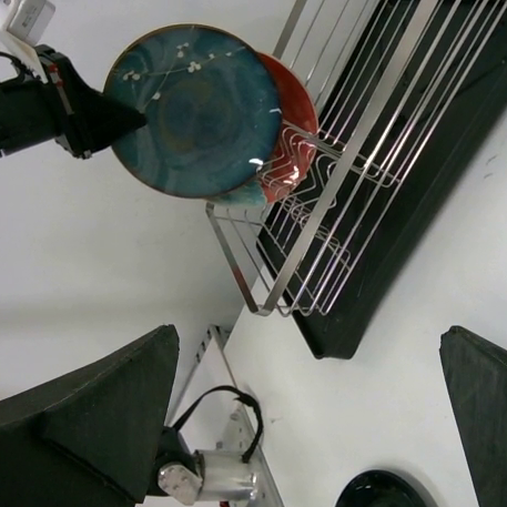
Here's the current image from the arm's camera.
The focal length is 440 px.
How far do the arm's fingertips sit from the dish rack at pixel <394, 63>, in mm? Tell me briefly.
Answer: About 291 mm straight-line.
Range to the black plate at pixel <377, 504>, in mm? Tell me briefly.
Answer: The depth is 420 mm.
What direction, left or right, puts the gripper in line with the black plate at pixel <377, 504>? Tell me briefly.
Answer: Going by the photo, right.
